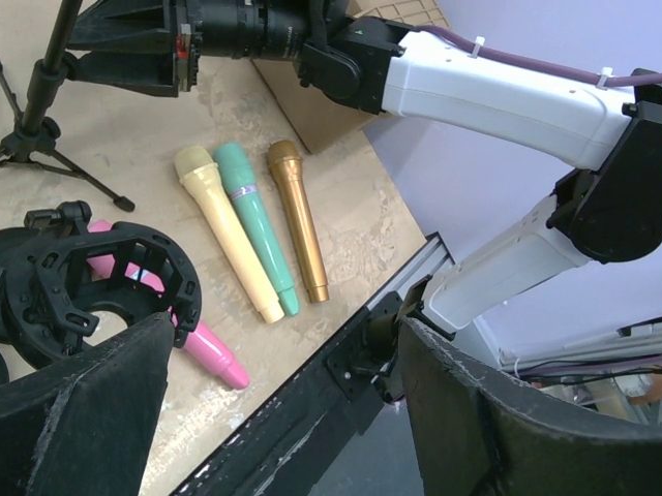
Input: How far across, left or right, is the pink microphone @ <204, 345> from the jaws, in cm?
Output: Left 10.2 cm
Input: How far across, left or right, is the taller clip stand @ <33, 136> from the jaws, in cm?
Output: Left 23.7 cm
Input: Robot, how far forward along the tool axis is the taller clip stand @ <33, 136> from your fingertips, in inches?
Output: 10.1 in
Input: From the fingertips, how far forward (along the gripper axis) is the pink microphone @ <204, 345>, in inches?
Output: 6.2 in
